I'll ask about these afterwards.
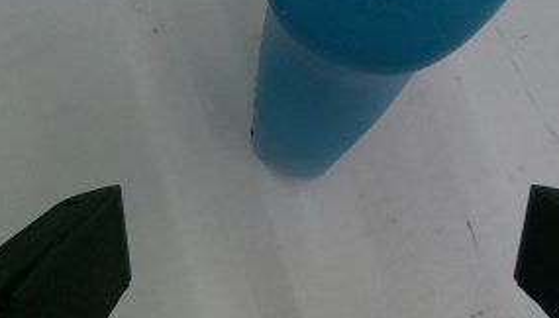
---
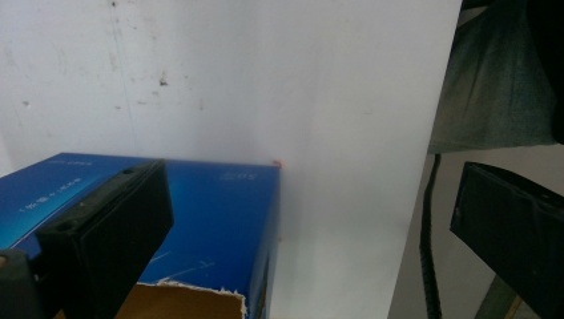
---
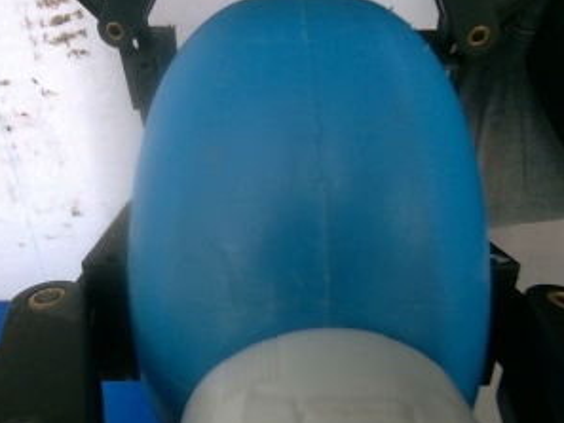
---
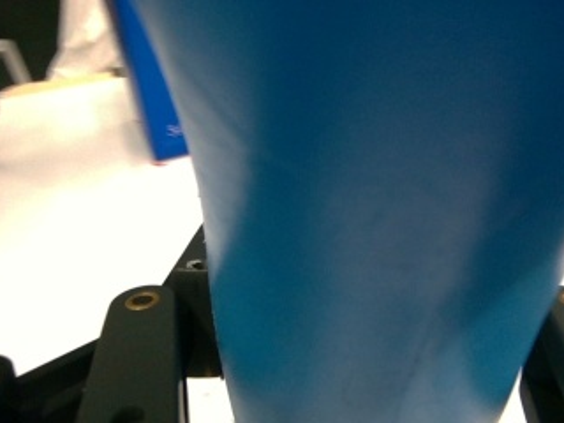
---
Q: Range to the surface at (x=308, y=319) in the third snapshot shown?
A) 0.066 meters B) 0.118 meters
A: A
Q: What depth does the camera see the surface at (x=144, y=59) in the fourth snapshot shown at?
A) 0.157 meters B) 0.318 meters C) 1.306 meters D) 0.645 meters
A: B
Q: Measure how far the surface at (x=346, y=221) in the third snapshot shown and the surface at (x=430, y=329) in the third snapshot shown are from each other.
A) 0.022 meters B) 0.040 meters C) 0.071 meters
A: A
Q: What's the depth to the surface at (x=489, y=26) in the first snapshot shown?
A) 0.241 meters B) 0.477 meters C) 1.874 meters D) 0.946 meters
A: A
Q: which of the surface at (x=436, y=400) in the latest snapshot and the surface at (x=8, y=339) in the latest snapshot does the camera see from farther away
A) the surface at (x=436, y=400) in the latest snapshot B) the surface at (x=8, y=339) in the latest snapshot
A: B
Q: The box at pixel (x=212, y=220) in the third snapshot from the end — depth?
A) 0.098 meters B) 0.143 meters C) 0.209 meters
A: C
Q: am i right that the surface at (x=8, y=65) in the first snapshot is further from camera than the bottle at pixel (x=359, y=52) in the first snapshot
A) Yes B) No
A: A
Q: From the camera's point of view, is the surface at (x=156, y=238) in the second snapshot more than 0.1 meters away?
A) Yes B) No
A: B
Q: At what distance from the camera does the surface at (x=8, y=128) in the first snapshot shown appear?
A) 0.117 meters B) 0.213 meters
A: B
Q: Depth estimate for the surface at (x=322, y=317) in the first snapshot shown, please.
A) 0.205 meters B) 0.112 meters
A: A
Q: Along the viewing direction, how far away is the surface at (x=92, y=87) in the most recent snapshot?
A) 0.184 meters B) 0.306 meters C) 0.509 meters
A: C
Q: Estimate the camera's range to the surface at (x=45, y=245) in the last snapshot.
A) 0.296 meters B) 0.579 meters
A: A
